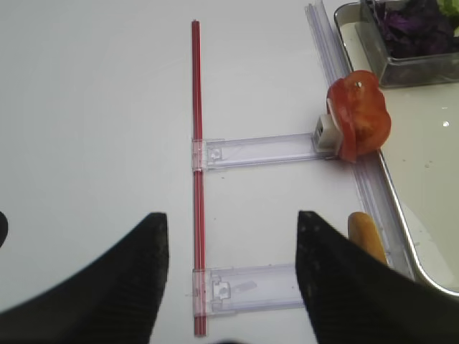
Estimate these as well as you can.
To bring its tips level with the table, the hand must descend 21 cm.
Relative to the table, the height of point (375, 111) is 5 cm.
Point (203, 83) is 0 cm above the table.
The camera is 33 cm above the table.
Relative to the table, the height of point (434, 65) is 3 cm.
